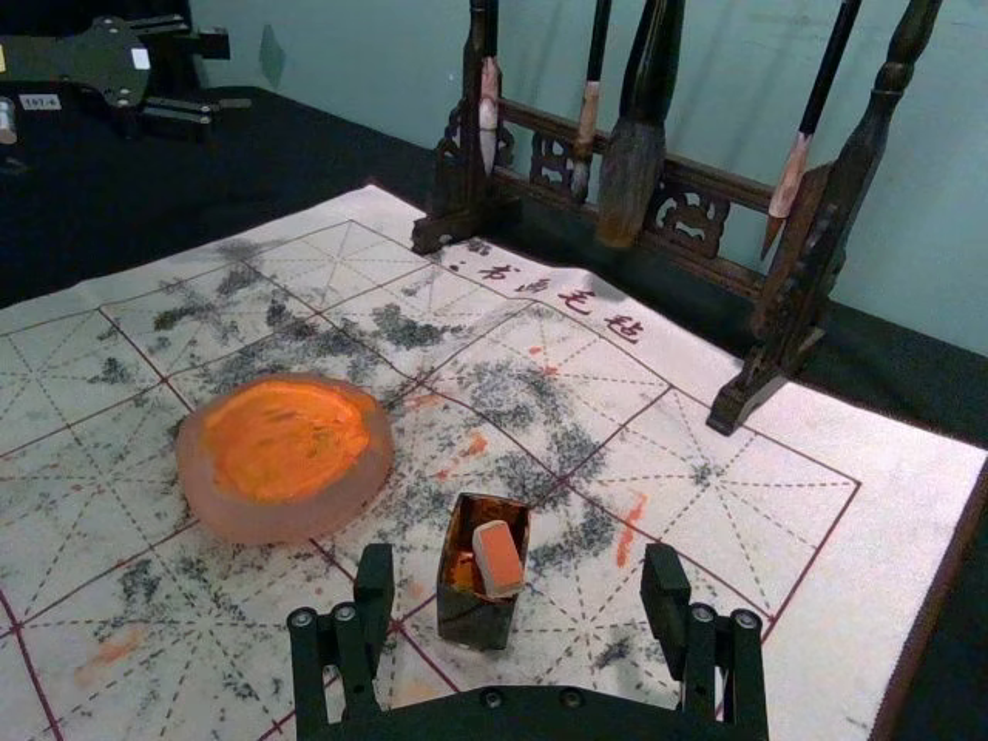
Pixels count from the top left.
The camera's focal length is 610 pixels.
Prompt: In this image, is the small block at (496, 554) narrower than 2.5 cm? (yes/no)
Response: Yes

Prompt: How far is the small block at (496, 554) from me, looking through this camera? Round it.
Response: ~7 in

